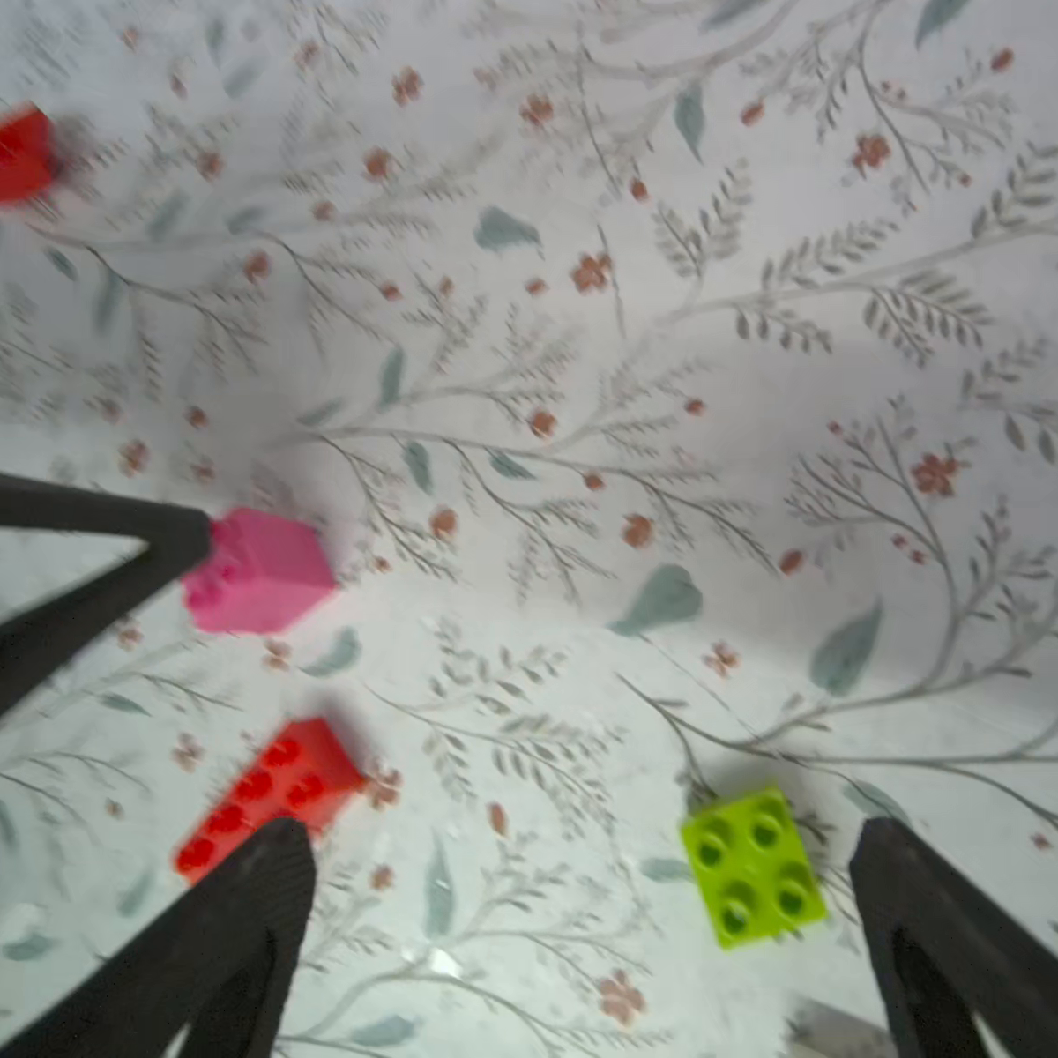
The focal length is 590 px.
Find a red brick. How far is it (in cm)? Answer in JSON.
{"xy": [270, 796], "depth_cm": 21.4}
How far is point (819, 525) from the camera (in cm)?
19.6
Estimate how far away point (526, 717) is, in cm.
21.1
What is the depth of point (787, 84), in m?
0.23
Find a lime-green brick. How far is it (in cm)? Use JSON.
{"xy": [750, 865], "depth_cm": 16.5}
